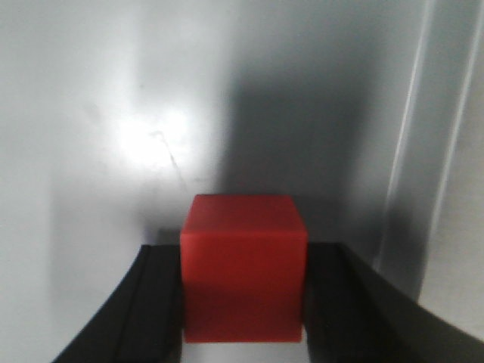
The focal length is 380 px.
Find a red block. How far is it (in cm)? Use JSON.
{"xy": [244, 242], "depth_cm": 10.5}
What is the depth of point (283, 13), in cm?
11.9
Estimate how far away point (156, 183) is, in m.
0.132
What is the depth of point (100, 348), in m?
0.074
